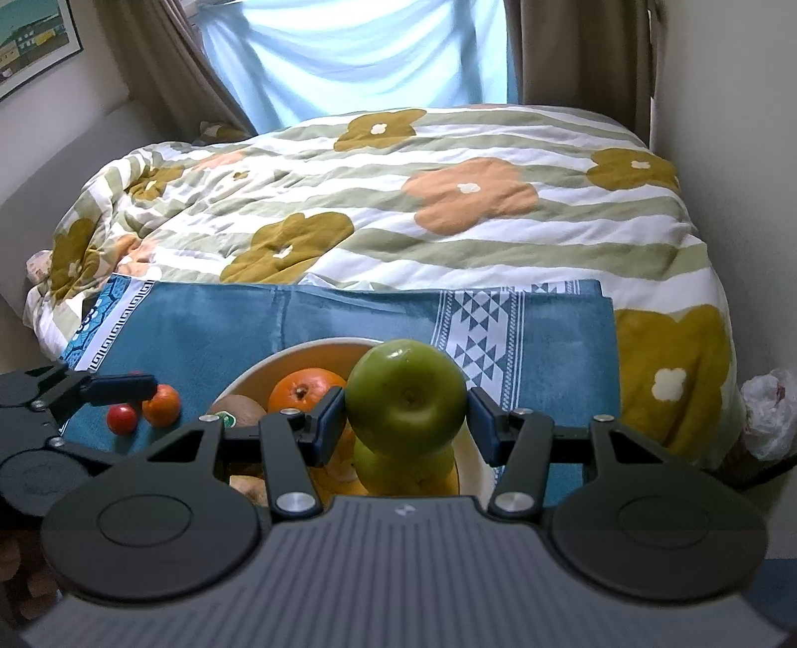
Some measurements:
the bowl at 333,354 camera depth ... 25 cm
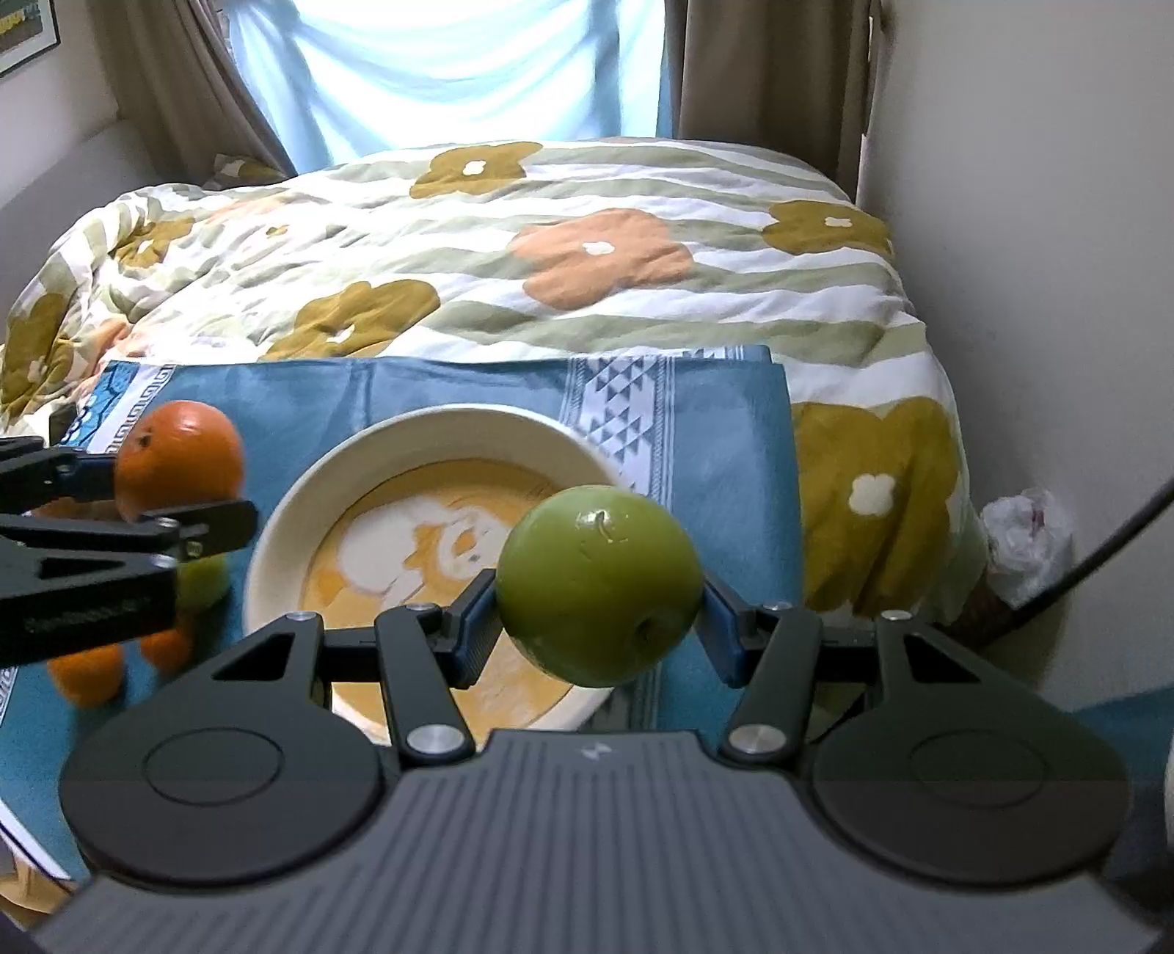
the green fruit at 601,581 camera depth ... 11 cm
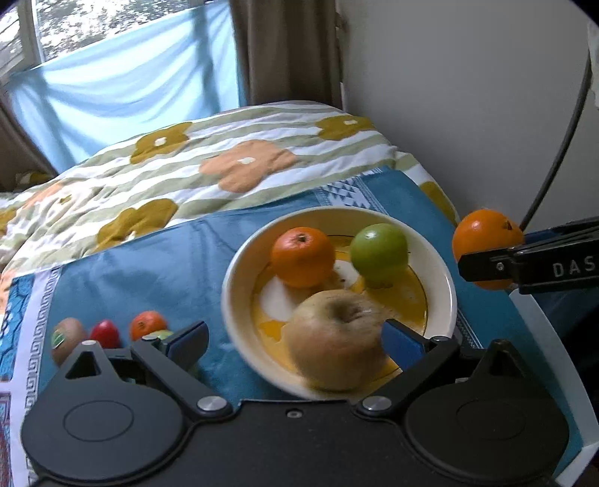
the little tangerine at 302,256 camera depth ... 23 cm
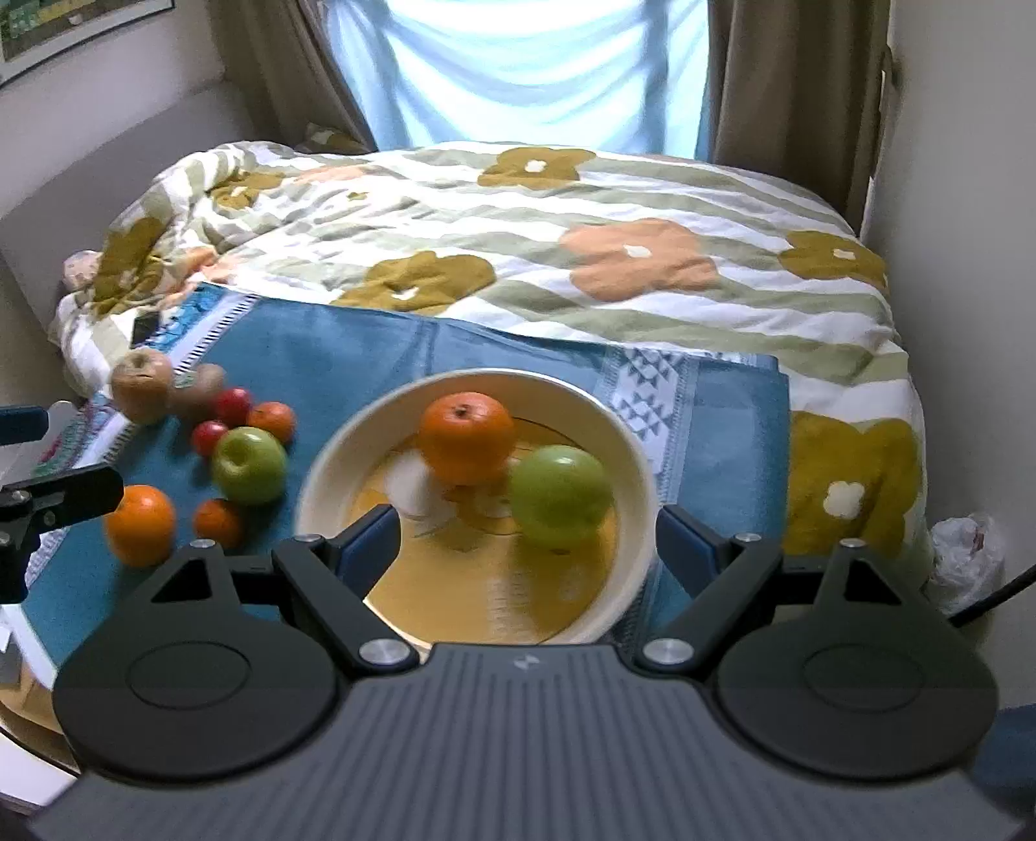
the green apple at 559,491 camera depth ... 23 cm
